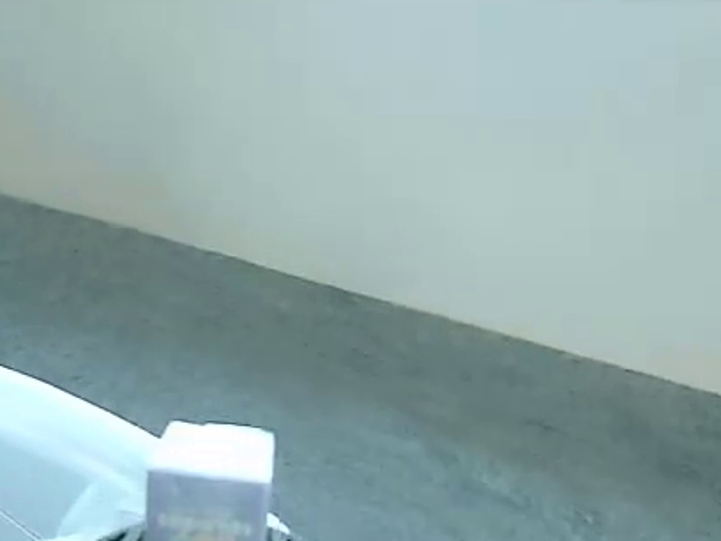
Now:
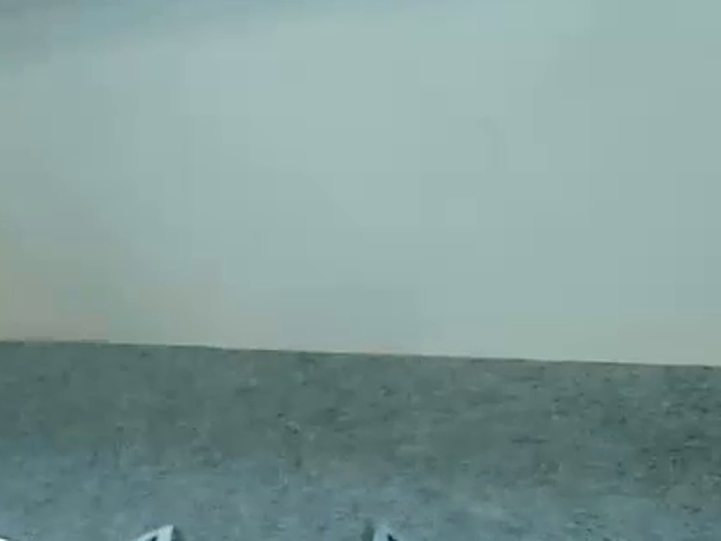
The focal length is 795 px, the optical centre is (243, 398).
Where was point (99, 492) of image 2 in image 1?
[124, 379]
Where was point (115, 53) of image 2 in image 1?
out of view
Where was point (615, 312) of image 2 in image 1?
[658, 327]
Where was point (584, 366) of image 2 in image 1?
[611, 371]
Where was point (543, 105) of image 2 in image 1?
[654, 110]
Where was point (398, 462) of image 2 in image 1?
[418, 419]
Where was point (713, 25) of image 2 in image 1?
out of view
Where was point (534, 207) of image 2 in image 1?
[614, 208]
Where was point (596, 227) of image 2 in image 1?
[666, 241]
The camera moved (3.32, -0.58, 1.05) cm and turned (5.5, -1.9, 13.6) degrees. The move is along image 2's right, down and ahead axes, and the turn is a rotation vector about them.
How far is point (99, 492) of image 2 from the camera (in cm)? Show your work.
Same point in image 1: (124, 379)
Lens distortion: small
With the camera's turn undone = (124, 379) rotated by (-5.5, 1.9, -13.6) degrees = (158, 480)
Disparity in x = 158 − 99 = 59 px
Pixels from centre = 158 − 243 = -85 px
Depth = (focal length × move right − pixels from centre × move ahead) / disparity = (795 × 3.32 − (-85) × 1.05) / 59 = (2639.4 − (-89.25)) / 59 = 2728.65 / 59 = 46.2 cm
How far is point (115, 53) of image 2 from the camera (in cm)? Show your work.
Same point in image 1: out of view, so can't triangulate
Depth by eye ≈ 43.6 cm
